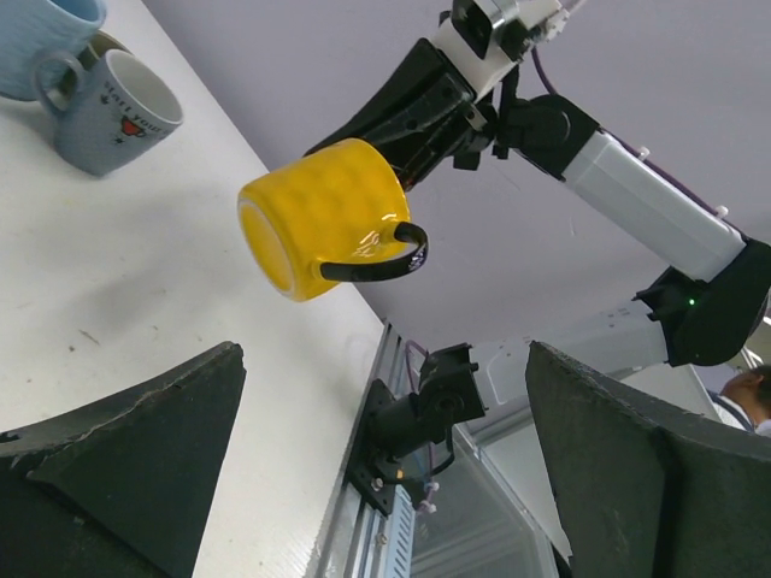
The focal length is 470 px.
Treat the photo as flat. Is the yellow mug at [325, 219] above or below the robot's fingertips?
above
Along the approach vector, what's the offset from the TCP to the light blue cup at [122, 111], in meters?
0.244 meters
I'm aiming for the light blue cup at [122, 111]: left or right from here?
left
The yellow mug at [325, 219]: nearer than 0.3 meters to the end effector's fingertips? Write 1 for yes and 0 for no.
1
